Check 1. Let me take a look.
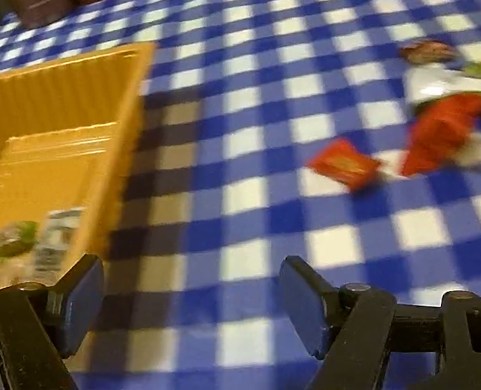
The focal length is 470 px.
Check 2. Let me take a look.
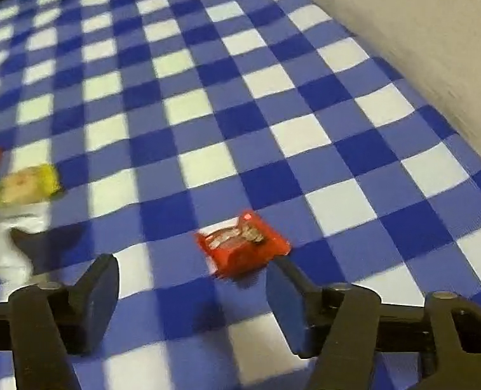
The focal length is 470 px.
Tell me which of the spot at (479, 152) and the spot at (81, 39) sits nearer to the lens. spot at (479, 152)
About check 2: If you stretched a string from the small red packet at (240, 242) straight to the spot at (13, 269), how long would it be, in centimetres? 11.1
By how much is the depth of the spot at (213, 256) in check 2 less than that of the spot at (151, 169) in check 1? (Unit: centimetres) 16.8
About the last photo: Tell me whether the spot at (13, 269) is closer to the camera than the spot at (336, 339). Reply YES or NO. NO
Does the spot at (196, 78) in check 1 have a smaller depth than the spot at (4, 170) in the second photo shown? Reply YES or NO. NO
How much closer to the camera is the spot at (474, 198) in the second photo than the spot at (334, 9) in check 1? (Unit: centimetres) 26.1
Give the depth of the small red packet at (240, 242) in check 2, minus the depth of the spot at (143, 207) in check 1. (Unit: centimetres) -14.2
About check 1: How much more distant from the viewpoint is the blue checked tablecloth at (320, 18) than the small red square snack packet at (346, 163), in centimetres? 16.5
